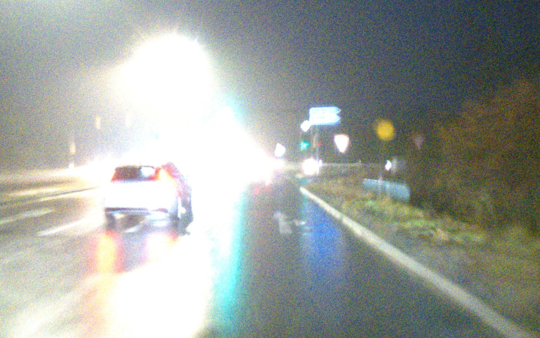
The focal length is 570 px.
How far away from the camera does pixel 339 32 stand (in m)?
47.5

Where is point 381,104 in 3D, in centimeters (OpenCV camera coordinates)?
(942, -520, 4797)

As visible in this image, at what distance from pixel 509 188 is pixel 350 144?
111 feet

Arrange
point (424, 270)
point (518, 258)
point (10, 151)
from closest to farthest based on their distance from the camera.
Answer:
point (518, 258) < point (424, 270) < point (10, 151)

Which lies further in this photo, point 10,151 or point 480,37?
point 10,151

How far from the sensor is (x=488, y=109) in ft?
45.0

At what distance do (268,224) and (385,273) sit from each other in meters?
5.90

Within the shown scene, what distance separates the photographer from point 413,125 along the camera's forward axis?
3643cm

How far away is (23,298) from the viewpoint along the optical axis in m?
6.43

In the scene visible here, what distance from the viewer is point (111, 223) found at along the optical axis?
12.6 metres

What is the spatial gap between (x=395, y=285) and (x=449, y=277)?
672 mm

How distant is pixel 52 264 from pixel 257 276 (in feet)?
10.0

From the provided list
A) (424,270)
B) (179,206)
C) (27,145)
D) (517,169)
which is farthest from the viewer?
(27,145)

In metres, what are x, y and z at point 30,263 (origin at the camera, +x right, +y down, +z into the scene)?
(-3.59, 1.34, 8.62)

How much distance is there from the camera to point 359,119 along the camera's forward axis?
48395 mm

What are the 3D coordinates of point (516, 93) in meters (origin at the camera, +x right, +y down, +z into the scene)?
(5.70, -1.67, 13.12)

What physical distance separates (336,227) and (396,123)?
30557 millimetres

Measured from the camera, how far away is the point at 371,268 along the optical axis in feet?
27.0

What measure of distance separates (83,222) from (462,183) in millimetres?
9922

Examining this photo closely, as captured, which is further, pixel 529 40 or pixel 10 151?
pixel 10 151

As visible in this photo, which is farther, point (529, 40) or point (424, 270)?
point (529, 40)

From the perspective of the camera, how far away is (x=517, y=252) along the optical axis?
794cm

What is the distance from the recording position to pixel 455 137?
1489 cm
